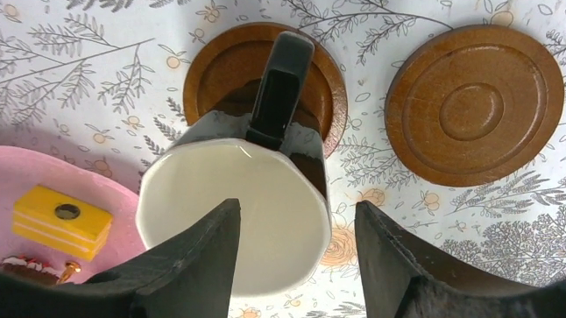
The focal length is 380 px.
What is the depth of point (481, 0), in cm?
22.0
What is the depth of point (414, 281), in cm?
7.2
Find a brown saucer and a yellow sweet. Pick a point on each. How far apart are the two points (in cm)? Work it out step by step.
Brown saucer: at (222, 67), depth: about 24.1 cm
Yellow sweet: at (62, 221), depth: about 28.5 cm
Gap in the image plane: about 16.8 cm
Depth gap = 28.5 - 24.1 = 4.4 cm
Distance = sqrt(gap in the image plane^2 + depth gap^2) = sqrt(16.8^2 + 4.4^2) = 17.4 cm
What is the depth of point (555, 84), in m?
0.229
